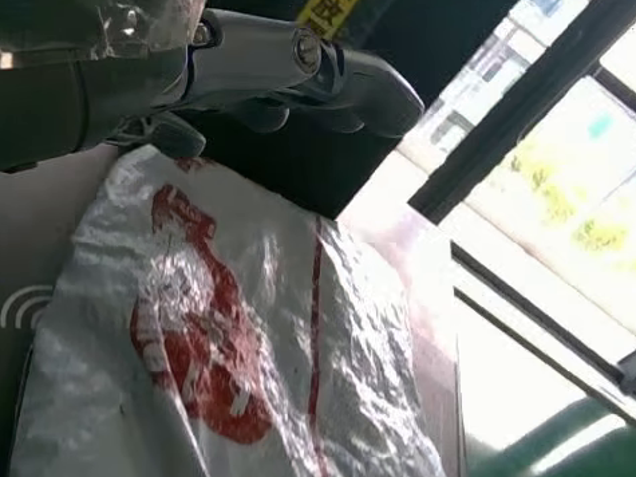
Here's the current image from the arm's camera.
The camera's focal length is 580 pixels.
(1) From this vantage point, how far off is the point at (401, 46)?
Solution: 29.1cm.
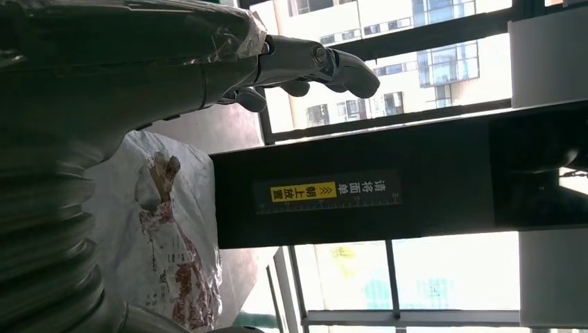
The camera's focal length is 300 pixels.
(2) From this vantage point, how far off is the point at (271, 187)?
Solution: 38.3cm.
